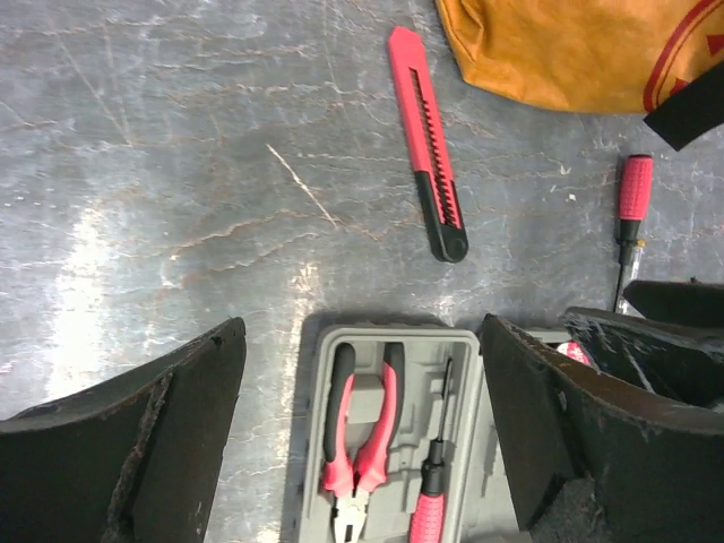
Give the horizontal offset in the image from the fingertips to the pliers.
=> 1.0 cm to the left
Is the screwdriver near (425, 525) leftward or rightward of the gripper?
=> right
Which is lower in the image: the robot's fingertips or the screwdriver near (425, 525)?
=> the screwdriver near (425, 525)
